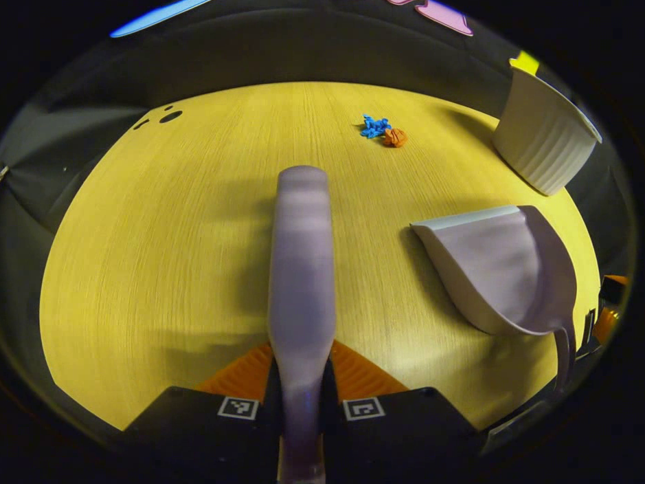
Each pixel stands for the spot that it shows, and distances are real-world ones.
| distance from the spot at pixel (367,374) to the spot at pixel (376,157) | 9.9 inches |
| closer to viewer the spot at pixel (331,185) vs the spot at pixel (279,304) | The spot at pixel (279,304) |
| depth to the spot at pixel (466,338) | 5.7 inches |
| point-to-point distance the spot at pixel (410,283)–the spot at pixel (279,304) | 4.6 inches |
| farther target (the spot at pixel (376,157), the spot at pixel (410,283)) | The spot at pixel (376,157) |
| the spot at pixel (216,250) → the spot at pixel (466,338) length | 9.3 inches |
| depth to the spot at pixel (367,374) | 3.6 inches |
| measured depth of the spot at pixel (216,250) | 6.7 inches |
